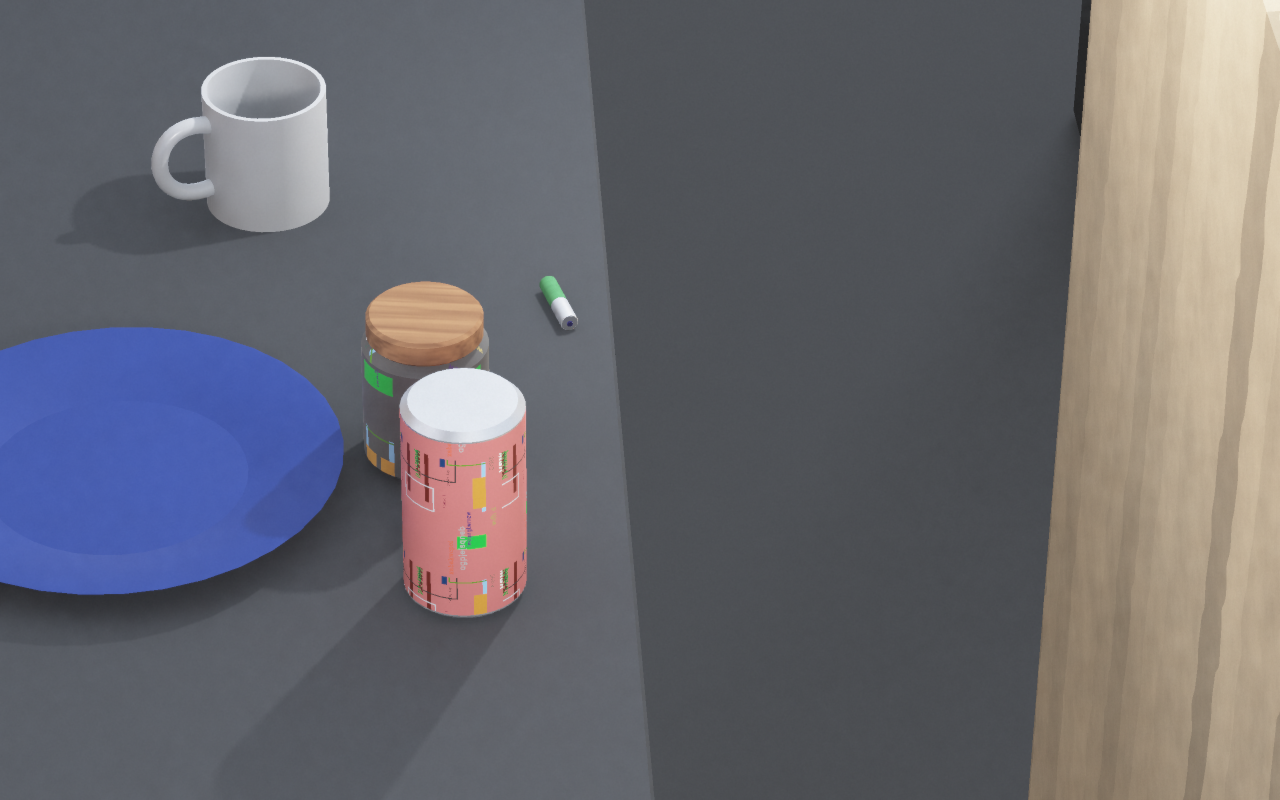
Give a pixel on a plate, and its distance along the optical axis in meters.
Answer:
(153, 459), 2.498 meters

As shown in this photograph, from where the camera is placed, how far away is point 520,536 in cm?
237.9

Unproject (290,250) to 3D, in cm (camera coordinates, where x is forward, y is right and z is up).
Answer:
(268.0, -20.9, 8.9)

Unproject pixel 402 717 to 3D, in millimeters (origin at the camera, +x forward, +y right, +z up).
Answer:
(2322, -123, -164)

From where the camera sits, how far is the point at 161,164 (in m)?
2.67

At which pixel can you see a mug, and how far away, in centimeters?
(257, 145), 266.0 centimeters

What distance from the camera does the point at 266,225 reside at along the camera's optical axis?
2.69 m

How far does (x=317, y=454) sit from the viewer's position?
2.48 meters

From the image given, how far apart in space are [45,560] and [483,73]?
0.57 m

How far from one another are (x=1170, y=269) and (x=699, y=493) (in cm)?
121.7

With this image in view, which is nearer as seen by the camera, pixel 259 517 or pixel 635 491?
pixel 259 517

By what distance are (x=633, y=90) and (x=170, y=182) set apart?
188.3 centimetres

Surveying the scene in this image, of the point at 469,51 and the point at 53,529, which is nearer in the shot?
the point at 53,529

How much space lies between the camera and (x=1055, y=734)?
3351 millimetres

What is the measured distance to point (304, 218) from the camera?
2.70 metres

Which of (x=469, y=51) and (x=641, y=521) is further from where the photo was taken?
(x=641, y=521)

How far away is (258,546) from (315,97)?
1.285 ft

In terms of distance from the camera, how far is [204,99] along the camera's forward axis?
8.761ft

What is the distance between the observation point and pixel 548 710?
232.8 cm
